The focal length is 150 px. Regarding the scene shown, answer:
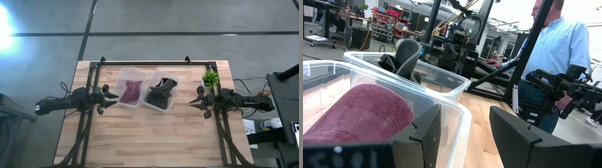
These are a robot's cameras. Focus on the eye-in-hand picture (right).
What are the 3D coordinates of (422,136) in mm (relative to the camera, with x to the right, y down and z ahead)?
(-13, 21, 62)

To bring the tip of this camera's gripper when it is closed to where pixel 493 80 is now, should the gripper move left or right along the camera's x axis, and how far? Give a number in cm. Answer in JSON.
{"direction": "right", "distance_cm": 20.7}

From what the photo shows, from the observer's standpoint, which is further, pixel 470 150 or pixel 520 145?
pixel 470 150

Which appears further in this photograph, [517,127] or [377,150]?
[517,127]

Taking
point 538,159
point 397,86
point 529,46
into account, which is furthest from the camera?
point 529,46

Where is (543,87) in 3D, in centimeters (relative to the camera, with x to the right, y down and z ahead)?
(43.0, 1.0, 72.1)

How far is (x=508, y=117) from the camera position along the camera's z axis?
86 millimetres

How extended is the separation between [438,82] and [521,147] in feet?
1.29

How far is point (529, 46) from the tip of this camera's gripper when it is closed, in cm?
75.3

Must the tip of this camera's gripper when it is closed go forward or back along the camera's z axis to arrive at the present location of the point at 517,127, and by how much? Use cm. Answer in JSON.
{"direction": "back", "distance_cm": 3.7}

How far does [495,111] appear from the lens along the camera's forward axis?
0.312 feet

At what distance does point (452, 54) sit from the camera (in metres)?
0.56

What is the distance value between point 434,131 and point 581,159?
0.06 meters

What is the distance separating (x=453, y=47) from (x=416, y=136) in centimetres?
53.1

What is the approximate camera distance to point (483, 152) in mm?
386

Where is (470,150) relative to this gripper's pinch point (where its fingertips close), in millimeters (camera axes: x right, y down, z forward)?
(32, 144, 268)

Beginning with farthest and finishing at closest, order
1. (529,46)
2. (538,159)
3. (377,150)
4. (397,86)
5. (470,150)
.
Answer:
(529,46), (470,150), (397,86), (538,159), (377,150)

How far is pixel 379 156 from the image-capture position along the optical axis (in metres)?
0.04

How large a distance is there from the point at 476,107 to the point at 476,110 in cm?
3.2

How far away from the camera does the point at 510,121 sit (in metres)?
0.08

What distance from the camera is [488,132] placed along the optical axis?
482 millimetres

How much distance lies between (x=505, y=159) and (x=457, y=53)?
1.674 feet

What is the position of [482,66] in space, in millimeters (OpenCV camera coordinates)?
(186, -125, 994)

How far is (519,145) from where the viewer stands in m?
0.07

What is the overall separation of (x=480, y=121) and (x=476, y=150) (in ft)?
0.53

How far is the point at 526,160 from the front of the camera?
0.212 feet

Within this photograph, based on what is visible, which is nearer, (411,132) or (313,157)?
(313,157)
